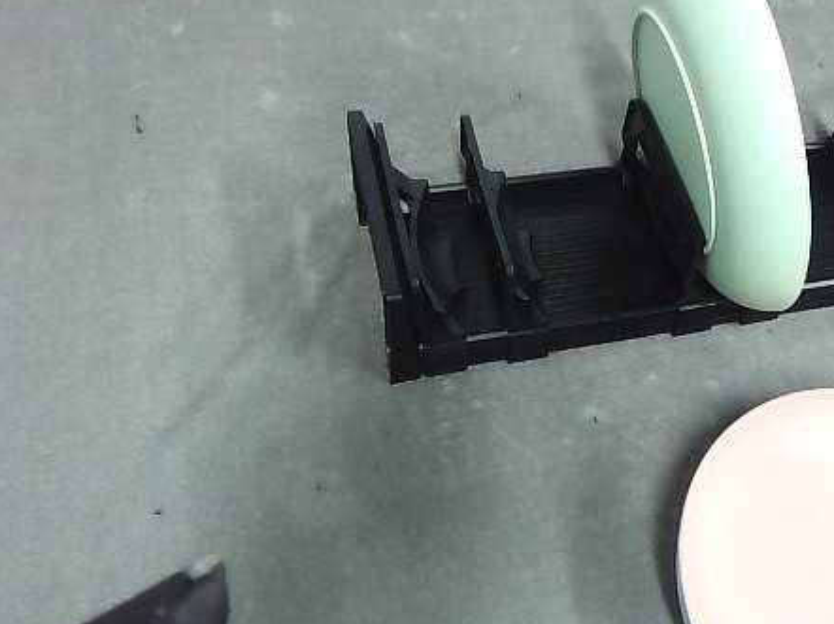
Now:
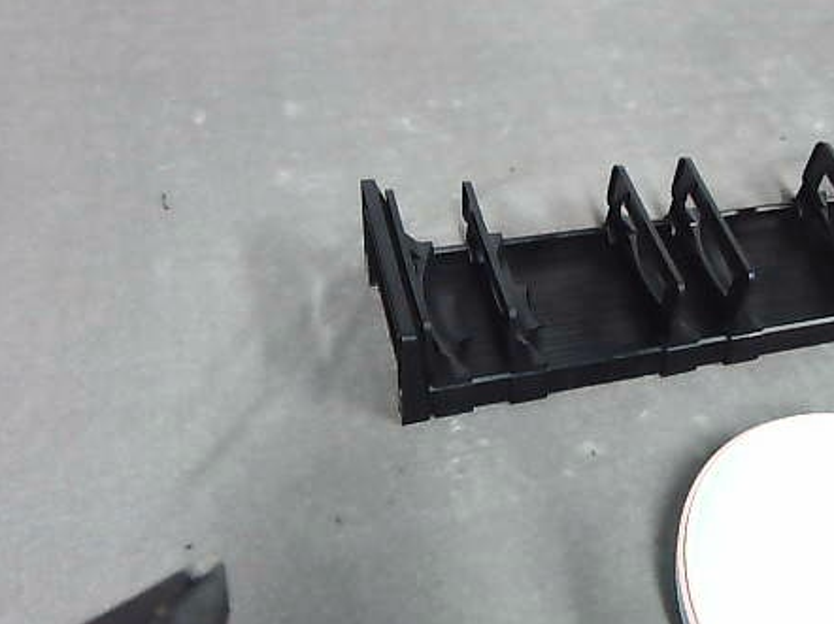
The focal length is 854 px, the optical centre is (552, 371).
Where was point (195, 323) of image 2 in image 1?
[169, 263]
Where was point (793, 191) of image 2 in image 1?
[829, 128]
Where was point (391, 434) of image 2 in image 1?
[378, 393]
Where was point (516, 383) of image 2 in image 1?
[514, 341]
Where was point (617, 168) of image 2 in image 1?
[634, 103]
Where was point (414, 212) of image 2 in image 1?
[409, 142]
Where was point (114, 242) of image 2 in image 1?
[82, 169]
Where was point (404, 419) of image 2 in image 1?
[393, 377]
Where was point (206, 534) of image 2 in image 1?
[177, 499]
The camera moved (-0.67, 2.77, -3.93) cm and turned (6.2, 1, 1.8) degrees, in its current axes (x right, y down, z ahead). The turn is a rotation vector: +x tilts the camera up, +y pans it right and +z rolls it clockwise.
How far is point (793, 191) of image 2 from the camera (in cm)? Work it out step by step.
In image 1: (829, 128)
Lens distortion: small
Corrected for the turn = (829, 128) rotated by (-6.2, -1, -1.8) degrees = (800, 218)
Shift in y = 218 - 191 = 27 px
Pixels from centre = 218 - 371 = -153 px
Depth = (focal length * move down - pixels from centre * move ahead) / shift = (854 * 2.77 - (-153) * (-3.93)) / 27 = (2365.58 - 601.29) / 27 = 1764.29 / 27 = 65.3 cm
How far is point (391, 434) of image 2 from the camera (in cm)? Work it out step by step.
In image 1: (378, 393)
Lens distortion: small
Corrected for the turn = (378, 393) rotated by (-6.2, -1, -1.8) degrees = (363, 492)
Shift in y = 492 - 434 = 58 px
Pixels from centre = 492 - 371 = 121 px
Depth = (focal length * move down - pixels from centre * move ahead) / shift = (854 * 2.77 - 121 * (-3.93)) / 58 = (2365.58 - (-475.53)) / 58 = 2841.11 / 58 = 49.0 cm
